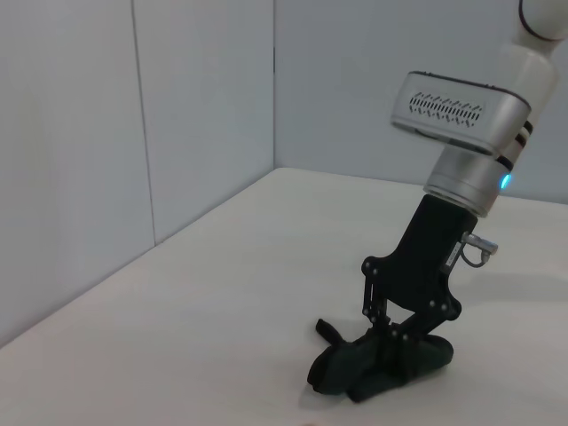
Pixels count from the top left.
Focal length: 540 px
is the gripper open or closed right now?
it looks mostly closed, with its fingers down on the dark item.
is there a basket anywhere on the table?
no, there isn't one
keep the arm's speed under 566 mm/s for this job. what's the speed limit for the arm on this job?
566 mm/s
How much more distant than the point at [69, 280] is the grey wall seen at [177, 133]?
13.4 centimeters
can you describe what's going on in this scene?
a silver and black robot arm is reaching down to a dark, lumpy item on a pale surface. plain light grey panels stand to the left and behind, and the rest of the surface in view looks empty.
